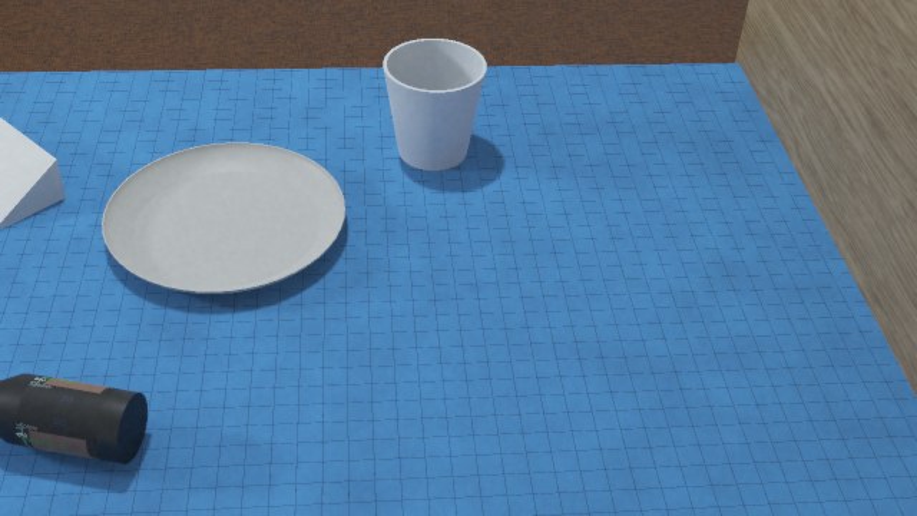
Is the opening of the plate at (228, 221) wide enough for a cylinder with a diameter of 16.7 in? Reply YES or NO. NO
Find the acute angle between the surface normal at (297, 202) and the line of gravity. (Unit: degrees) 0°
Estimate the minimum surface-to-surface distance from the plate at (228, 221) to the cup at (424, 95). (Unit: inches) 3.0 in
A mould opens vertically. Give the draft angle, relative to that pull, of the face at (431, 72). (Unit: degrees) 9°
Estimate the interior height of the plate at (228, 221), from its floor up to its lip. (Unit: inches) 0.6 in
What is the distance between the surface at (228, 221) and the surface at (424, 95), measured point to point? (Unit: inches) 7.8 in
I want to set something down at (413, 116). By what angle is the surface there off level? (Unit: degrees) 81°
